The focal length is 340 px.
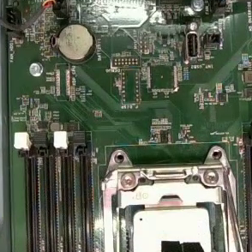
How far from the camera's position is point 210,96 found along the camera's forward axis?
0.633ft

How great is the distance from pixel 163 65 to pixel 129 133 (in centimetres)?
4.4

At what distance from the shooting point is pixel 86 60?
19.7 cm

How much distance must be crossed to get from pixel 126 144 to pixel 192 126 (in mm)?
39

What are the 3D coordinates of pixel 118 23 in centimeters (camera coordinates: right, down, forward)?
(-0.4, -6.0, 19.6)

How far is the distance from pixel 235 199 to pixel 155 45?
100mm

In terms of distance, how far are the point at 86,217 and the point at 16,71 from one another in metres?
0.09

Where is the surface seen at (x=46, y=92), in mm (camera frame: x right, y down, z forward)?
(-45, -20, 199)

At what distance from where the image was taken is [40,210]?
19.7 centimetres

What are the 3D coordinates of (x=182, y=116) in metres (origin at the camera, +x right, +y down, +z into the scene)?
(0.033, -0.006, 0.194)

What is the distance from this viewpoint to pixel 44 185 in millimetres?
196

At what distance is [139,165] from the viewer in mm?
193

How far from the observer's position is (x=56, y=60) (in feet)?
0.65

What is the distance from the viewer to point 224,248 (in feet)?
0.63

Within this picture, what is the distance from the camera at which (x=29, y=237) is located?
19.7cm

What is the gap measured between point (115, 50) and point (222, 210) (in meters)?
0.11

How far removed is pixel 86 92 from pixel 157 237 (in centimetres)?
9.0

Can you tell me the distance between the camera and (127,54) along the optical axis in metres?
0.20
